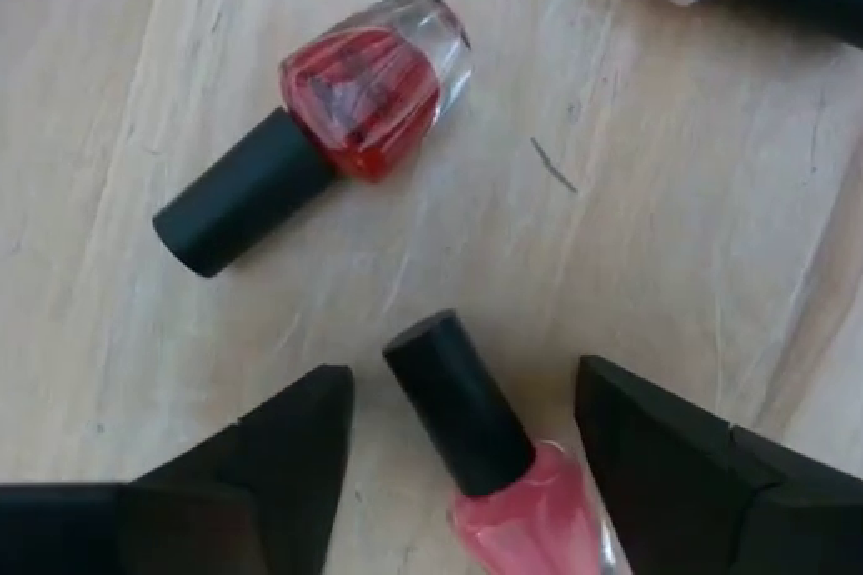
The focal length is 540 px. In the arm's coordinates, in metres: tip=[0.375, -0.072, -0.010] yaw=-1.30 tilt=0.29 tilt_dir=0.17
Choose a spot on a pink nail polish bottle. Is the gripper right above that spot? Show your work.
Pink nail polish bottle: pixel (525, 517)
Spot straight below the gripper: (462, 374)
Error right in the image ≈ 0.010 m
Error up in the image ≈ -0.023 m
Image right, in the arm's axes = (cos(yaw), sin(yaw)) = (cos(-1.30), sin(-1.30)) = (0.267, -0.964)
Image up, in the arm's axes = (-sin(yaw), cos(yaw)) = (0.964, 0.267)
Move = error right * image right + error up * image up = 0.010 * (0.267, -0.964) + (-0.023) * (0.964, 0.267) = (-0.020, -0.016) m
Goal = tip + move = (0.375, -0.072) + (-0.020, -0.016) = (0.355, -0.088) m
Length of the move = sqrt((-0.020)^2 + (-0.016)^2) = 0.026 m
Lined up (within 0.02 m)? 0.026 >= 0.02, so no
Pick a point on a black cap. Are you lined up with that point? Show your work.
Black cap: pixel (457, 399)
Spot straight below the gripper: (462, 374)
Error right in the image ≈ -0.002 m
Error up in the image ≈ -0.001 m
Image right, in the arm's axes = (cos(yaw), sin(yaw)) = (cos(-1.30), sin(-1.30)) = (0.267, -0.964)
Image up, in the arm's axes = (-sin(yaw), cos(yaw)) = (0.964, 0.267)
Move = error right * image right + error up * image up = -0.002 * (0.267, -0.964) + (-0.001) * (0.964, 0.267) = (-0.001, 0.002) m
Goal = tip + move = (0.375, -0.072) + (-0.001, 0.002) = (0.374, -0.070) m
Length of the move = sqrt((-0.001)^2 + 0.002^2) = 0.002 m
Lined up (within 0.02 m)? 0.002 < 0.02, so yes
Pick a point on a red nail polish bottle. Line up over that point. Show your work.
Red nail polish bottle: pixel (350, 109)
Spot straight below the gripper: (462, 374)
Error right in the image ≈ -0.021 m
Error up in the image ≈ 0.049 m
Image right, in the arm's axes = (cos(yaw), sin(yaw)) = (cos(-1.30), sin(-1.30)) = (0.267, -0.964)
Image up, in the arm's axes = (-sin(yaw), cos(yaw)) = (0.964, 0.267)
Move = error right * image right + error up * image up = -0.021 * (0.267, -0.964) + 0.049 * (0.964, 0.267) = (0.042, 0.033) m
Goal = tip + move = (0.375, -0.072) + (0.042, 0.033) = (0.417, -0.039) m
Length of the move = sqrt(0.042^2 + 0.033^2) = 0.053 m
Already lined up (within 0.02 m)? 0.053 >= 0.02, so no
